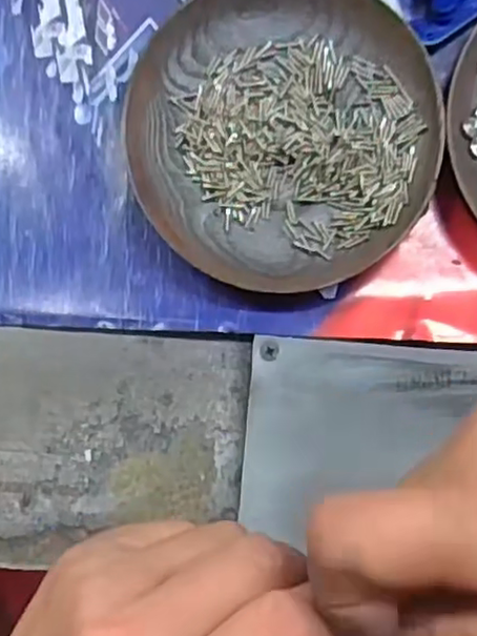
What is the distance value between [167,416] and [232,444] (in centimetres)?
2.9

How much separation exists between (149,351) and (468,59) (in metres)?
0.165

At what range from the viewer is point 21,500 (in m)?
0.269

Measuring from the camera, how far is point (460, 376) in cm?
26.0

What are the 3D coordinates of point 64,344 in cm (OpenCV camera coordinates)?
(-7.0, 1.4, 27.7)

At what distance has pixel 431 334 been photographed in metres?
0.265

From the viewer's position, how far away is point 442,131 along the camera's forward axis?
0.872ft

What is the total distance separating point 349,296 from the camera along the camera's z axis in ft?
0.899

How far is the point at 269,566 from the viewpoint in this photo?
16.5 cm

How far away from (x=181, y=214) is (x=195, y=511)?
0.387 ft

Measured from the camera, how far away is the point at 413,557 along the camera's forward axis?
0.134 meters

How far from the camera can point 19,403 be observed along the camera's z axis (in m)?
0.275

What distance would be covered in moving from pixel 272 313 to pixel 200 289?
31mm

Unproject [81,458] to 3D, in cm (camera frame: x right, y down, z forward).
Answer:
(-6.5, 6.0, 27.0)

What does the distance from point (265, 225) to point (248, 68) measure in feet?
0.196

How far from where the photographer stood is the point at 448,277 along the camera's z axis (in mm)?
274

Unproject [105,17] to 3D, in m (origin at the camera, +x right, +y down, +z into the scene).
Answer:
(-0.052, -0.114, 0.296)
